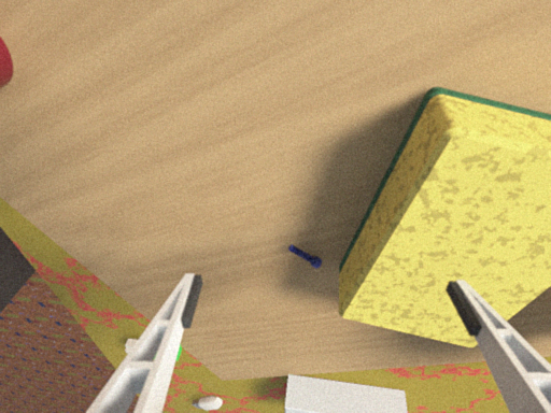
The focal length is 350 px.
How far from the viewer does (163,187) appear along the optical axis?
18.0 centimetres

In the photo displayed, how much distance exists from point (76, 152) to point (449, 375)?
29.5 cm

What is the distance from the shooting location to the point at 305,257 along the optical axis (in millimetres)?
193

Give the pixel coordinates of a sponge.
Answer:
(454, 218)

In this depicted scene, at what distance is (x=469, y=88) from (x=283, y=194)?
8.8cm

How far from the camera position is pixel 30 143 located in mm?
173

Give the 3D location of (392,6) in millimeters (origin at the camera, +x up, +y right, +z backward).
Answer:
(65, 38, -113)

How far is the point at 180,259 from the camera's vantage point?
0.219 m

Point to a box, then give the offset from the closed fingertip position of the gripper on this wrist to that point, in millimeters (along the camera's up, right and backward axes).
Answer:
(340, 397), offset (-134, 38, -177)

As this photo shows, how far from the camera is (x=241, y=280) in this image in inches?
8.79

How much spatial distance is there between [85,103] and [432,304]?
17.9cm

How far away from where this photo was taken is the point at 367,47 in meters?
0.122

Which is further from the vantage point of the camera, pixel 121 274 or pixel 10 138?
pixel 121 274

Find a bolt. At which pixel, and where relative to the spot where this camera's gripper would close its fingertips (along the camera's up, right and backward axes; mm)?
(306,256), offset (-3, 1, -81)

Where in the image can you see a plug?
[208, 402]

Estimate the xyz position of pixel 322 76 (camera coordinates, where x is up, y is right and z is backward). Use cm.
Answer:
(4.9, 1.8, -13.1)

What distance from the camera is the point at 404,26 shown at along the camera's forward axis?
0.116 metres

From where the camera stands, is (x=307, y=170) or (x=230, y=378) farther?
(x=230, y=378)

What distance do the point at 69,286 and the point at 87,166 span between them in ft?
0.424

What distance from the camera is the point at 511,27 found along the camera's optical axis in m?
0.112
